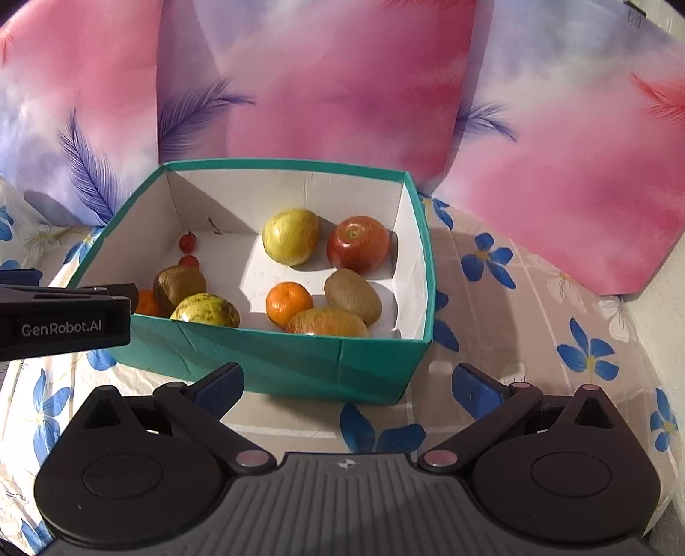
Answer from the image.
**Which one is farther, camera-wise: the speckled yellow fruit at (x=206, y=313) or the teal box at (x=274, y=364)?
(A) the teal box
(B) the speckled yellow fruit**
B

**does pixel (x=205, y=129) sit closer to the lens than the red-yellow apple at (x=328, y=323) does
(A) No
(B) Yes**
A

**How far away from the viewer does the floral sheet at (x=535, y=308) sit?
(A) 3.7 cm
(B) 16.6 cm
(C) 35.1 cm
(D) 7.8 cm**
C

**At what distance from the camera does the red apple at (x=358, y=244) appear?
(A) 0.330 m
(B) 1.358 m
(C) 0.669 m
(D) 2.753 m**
A

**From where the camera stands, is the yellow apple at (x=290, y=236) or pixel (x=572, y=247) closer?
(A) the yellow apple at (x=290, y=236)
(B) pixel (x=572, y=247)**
A

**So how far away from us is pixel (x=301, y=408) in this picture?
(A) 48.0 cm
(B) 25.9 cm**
B

